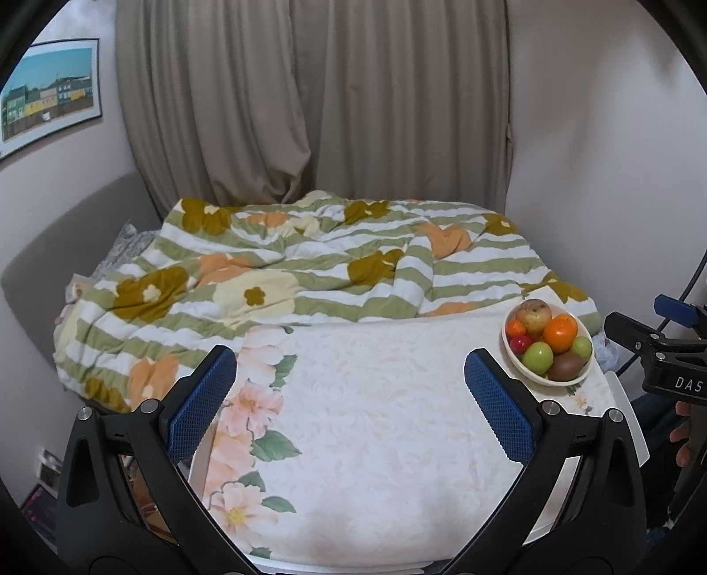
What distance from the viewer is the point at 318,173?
1395 mm

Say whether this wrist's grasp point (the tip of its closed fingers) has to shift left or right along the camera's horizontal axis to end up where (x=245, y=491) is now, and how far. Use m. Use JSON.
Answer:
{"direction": "left", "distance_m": 0.135}

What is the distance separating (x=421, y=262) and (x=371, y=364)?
52.7 centimetres

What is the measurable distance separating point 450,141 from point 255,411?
1.48 metres

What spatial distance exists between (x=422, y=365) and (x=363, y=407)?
11.7cm

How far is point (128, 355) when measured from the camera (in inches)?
23.55

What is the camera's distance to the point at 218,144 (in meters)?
1.17

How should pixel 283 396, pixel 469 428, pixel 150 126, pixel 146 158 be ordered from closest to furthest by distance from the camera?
pixel 469 428 → pixel 283 396 → pixel 150 126 → pixel 146 158

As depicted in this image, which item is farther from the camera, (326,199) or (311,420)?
(326,199)

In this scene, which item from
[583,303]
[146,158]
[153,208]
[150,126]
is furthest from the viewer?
[153,208]

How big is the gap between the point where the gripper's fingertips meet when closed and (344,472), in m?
0.26

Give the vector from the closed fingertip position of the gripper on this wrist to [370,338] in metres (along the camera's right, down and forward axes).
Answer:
(0.031, 0.081, 0.324)

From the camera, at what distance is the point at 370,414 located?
1.109 ft

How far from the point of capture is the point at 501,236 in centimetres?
105.2

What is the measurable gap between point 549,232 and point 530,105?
628mm

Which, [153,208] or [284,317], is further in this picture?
[153,208]

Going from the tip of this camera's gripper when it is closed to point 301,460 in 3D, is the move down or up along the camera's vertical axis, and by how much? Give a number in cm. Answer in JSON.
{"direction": "down", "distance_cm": 20.9}

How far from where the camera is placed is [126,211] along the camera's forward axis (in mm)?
1067

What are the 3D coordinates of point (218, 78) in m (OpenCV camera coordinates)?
(-0.655, -0.943, 0.971)

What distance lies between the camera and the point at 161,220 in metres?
1.38

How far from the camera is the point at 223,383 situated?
0.10 metres

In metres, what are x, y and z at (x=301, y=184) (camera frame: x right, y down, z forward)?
(-0.274, -0.468, 1.410)

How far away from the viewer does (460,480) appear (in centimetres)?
24.2

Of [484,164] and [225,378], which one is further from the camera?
[484,164]

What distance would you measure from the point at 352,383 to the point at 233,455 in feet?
0.68

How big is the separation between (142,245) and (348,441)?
1.26 m

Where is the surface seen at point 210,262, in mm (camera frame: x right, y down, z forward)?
(-517, -28, 901)
